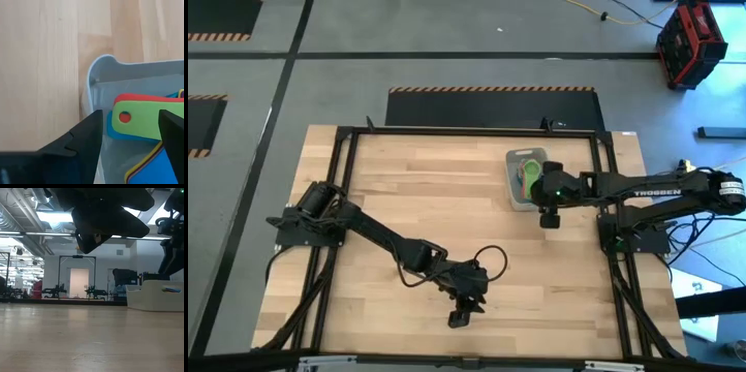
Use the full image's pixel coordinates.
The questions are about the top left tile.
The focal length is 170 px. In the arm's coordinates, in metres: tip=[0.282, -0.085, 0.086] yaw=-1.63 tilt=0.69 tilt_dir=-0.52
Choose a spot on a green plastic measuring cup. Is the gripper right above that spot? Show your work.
Green plastic measuring cup: pixel (143, 121)
Where the gripper would land: (108, 123)
Error right in the picture: about 0.029 m
Error up in the picture: about 0.002 m
Picture right, in the arm's axes = (cos(yaw), sin(yaw)) = (cos(-1.63), sin(-1.63)) = (-0.059, -0.998)
Picture up, in the arm's axes = (-sin(yaw), cos(yaw)) = (0.998, -0.059)
Move = error right * picture right + error up * picture up = 0.029 * (-0.059, -0.998) + 0.002 * (0.998, -0.059) = (0.000, -0.029) m
Target = tip + move = (0.282, -0.085) + (0.000, -0.029) = (0.282, -0.114) m
Distance to move = sqrt(0.000^2 + (-0.029)^2) = 0.029 m
Lined up (within 0.02 m)? 0.029 >= 0.02, so no
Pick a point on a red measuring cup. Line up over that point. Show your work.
Red measuring cup: pixel (157, 98)
Where the gripper would land: (108, 123)
Error right in the picture: about 0.041 m
Error up in the picture: about 0.022 m
Picture right, in the arm's axes = (cos(yaw), sin(yaw)) = (cos(-1.63), sin(-1.63)) = (-0.059, -0.998)
Picture up, in the arm's axes = (-sin(yaw), cos(yaw)) = (0.998, -0.059)
Move = error right * picture right + error up * picture up = 0.041 * (-0.059, -0.998) + 0.022 * (0.998, -0.059) = (0.020, -0.042) m
Target = tip + move = (0.282, -0.085) + (0.020, -0.042) = (0.302, -0.127) m
Distance to move = sqrt(0.020^2 + (-0.042)^2) = 0.047 m
Lined up to begin with (within 0.02 m)? 0.047 >= 0.02, so no
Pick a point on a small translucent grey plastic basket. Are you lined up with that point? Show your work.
Small translucent grey plastic basket: pixel (158, 69)
Where the gripper would land: (108, 123)
Error right in the picture: about 0.068 m
Error up in the picture: about 0.069 m
Picture right, in the arm's axes = (cos(yaw), sin(yaw)) = (cos(-1.63), sin(-1.63)) = (-0.059, -0.998)
Picture up, in the arm's axes = (-sin(yaw), cos(yaw)) = (0.998, -0.059)
Move = error right * picture right + error up * picture up = 0.068 * (-0.059, -0.998) + 0.069 * (0.998, -0.059) = (0.065, -0.072) m
Target = tip + move = (0.282, -0.085) + (0.065, -0.072) = (0.347, -0.157) m
Distance to move = sqrt(0.065^2 + (-0.072)^2) = 0.097 m
Lined up (within 0.02 m)? 0.097 >= 0.02, so no
